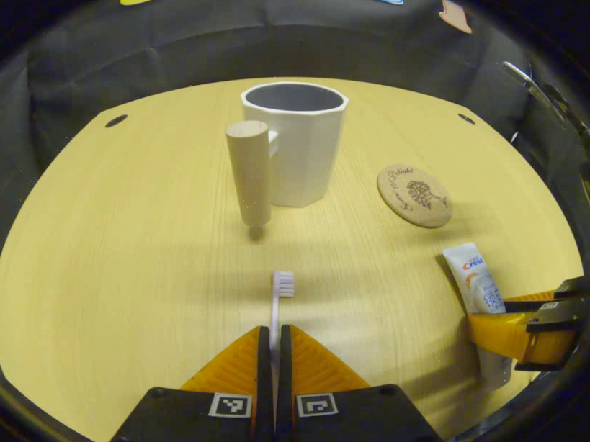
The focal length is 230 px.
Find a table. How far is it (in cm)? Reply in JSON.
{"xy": [109, 303], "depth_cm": 16.1}
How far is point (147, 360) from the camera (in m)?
0.14
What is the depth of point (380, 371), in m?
0.13
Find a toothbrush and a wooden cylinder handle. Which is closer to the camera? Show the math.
Toothbrush: pixel (276, 287), depth: about 16.2 cm
Wooden cylinder handle: pixel (250, 171), depth: about 12.2 cm
Depths: 12.2 < 16.2
Closer: wooden cylinder handle
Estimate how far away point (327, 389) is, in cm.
6.9
